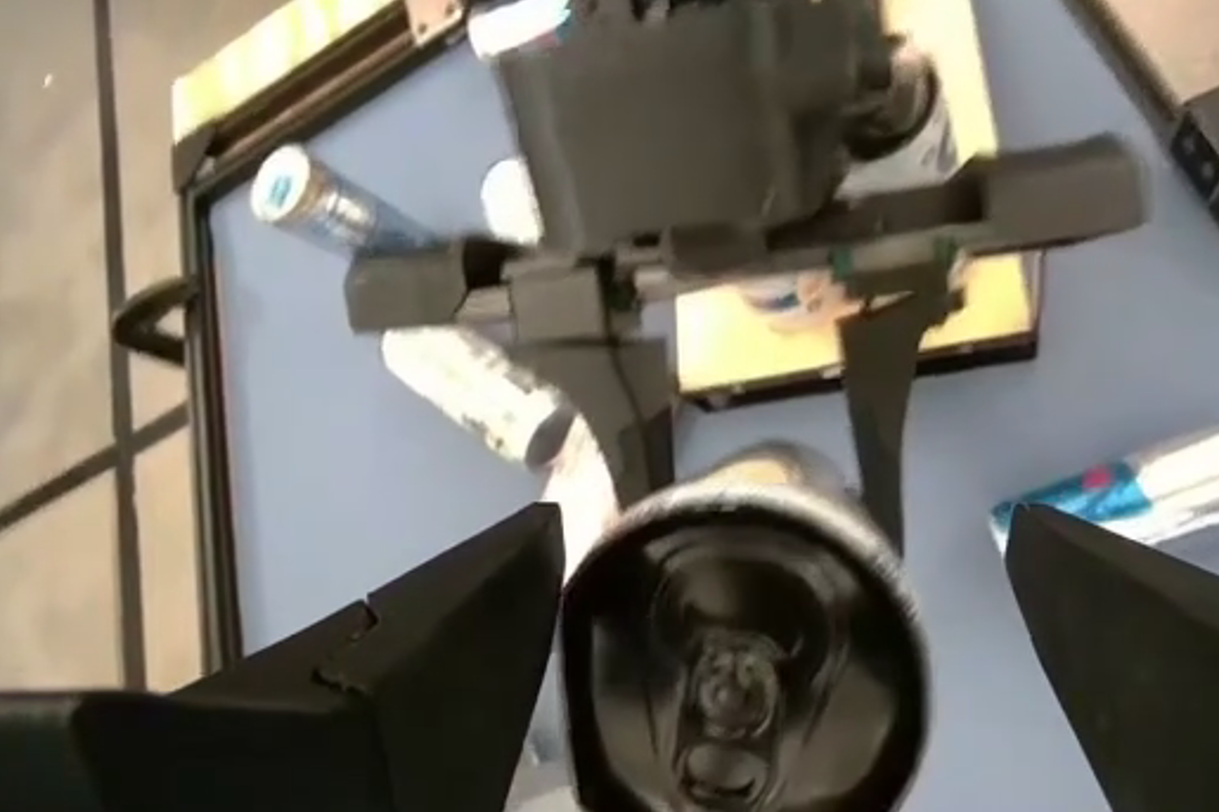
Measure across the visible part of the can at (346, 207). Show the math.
Real span ≈ 4.7 cm
Edge pixels: (322, 244), (360, 187)
Apparent span = √((360 − 322)² + (244 − 187)²) = 69 px
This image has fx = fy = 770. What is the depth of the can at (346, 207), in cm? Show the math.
Distance from the camera = focal length × real span / apparent span = 770 × 4.7 / 69 = 52.4 cm
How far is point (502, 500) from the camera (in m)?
0.53
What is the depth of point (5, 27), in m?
2.80
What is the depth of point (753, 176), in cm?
12.6
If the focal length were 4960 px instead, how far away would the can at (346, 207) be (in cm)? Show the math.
Distance from the camera = focal length × real span / apparent span = 4960 × 4.7 / 69 = 337.9 cm
